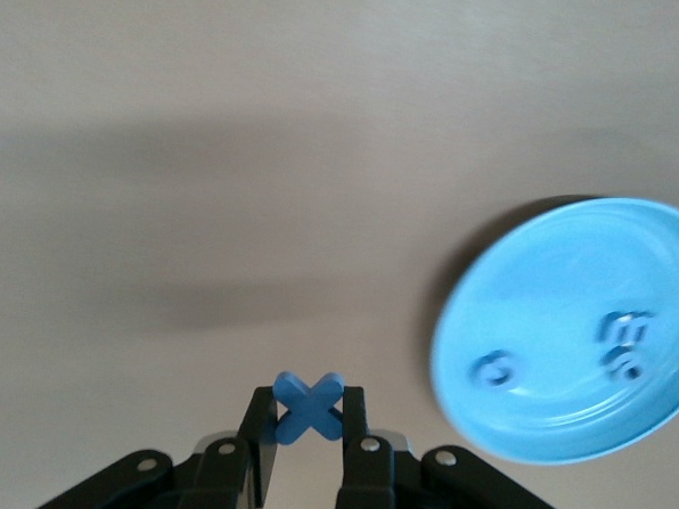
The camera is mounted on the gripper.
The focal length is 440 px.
The blue plate at (573, 330) has a depth from the camera of 31 centimeters.
The straight-line distance between the spot at (137, 479) and the spot at (450, 58) is 24 centimeters.
Looking at the spot at (536, 189) and the spot at (654, 377), the one further back is the spot at (654, 377).
The range from the camera to the spot at (450, 58) is 24 centimeters.
In terms of distance to the camera, between the spot at (137, 479) and the spot at (105, 458) the larger belongs to the spot at (105, 458).
The spot at (124, 384) lies at roughly 30 centimeters from the camera.
As far as I can tell, the spot at (644, 138) is 27 centimeters from the camera.
